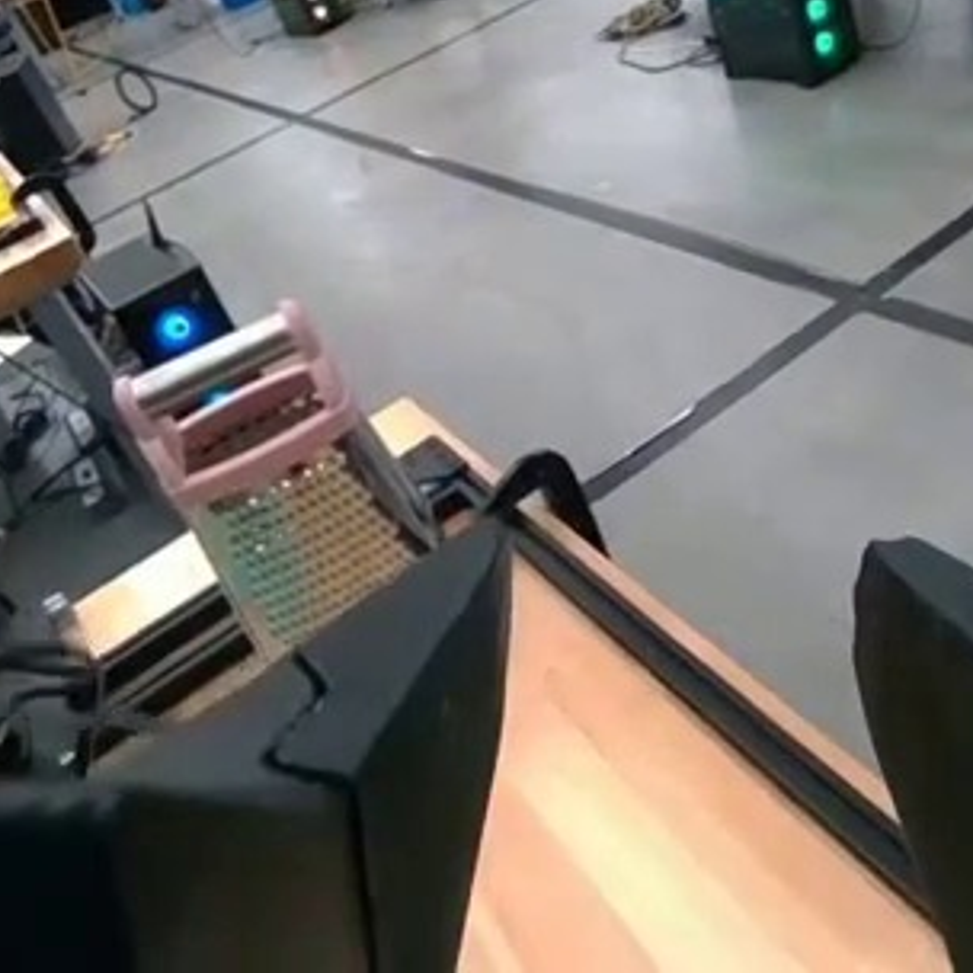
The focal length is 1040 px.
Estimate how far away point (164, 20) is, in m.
7.105
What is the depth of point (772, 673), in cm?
164.2
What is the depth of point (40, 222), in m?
1.790
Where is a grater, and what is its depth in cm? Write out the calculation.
Pixel: (273, 465)
Endpoints: (190, 523), (367, 421)
Apparent size = √((367 − 190)² + (523 − 421)²) = 204 px
Physical size ≈ 11.2 cm
Distance from the camera = focal length × physical size ÷ apparent size = 1040 × 11.2 ÷ 204 = 57.1 cm
